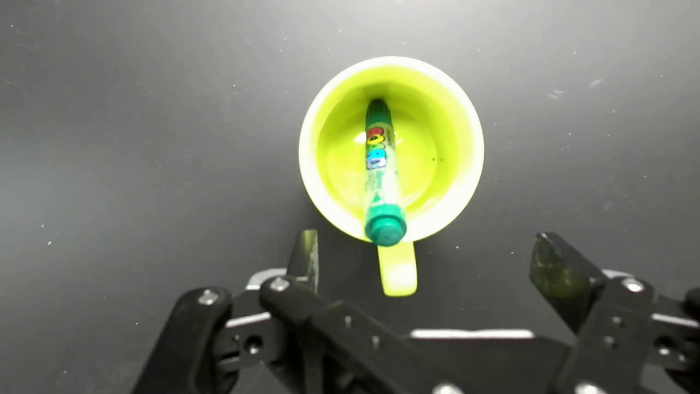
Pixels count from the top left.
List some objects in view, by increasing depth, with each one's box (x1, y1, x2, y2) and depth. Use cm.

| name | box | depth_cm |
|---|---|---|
| green marker | [365, 99, 407, 247] | 17.6 |
| yellow-green mug | [299, 56, 484, 296] | 25.9 |

